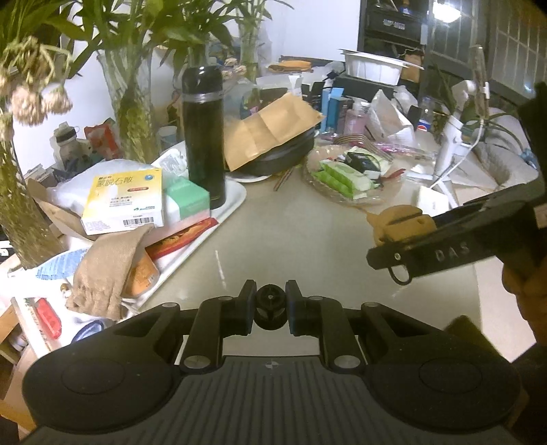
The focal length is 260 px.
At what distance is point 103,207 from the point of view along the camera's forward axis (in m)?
0.27

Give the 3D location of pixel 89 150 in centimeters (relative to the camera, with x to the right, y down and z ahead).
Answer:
(-52.2, -22.4, 56.9)

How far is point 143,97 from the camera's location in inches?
13.91

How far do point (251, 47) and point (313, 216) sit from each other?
0.58 meters

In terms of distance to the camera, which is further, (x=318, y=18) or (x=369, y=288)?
(x=318, y=18)

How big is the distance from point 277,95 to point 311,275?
51.6cm

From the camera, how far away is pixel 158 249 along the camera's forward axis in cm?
34.3

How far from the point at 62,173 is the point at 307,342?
28.94 inches

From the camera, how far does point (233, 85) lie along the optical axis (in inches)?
25.72

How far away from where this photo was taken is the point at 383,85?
69.9 centimetres

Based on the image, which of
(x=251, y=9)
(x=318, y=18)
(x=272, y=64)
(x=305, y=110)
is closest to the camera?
(x=305, y=110)

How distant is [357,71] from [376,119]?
0.24m

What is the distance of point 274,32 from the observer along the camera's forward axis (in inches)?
45.83

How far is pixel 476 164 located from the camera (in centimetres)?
120.4

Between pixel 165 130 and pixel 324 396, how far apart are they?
2.829 ft

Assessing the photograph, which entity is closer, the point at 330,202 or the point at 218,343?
the point at 218,343

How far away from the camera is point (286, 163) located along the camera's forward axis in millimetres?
503

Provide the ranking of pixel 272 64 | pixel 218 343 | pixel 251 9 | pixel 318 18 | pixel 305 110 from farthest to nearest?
pixel 318 18, pixel 272 64, pixel 251 9, pixel 305 110, pixel 218 343

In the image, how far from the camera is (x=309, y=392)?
50 mm

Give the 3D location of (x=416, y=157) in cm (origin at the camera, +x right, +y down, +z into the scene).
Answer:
(42.2, -20.4, 63.2)

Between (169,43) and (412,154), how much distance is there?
674 millimetres

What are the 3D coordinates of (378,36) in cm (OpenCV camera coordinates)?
(56.4, -100.2, 96.3)

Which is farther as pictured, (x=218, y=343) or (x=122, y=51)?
(x=122, y=51)
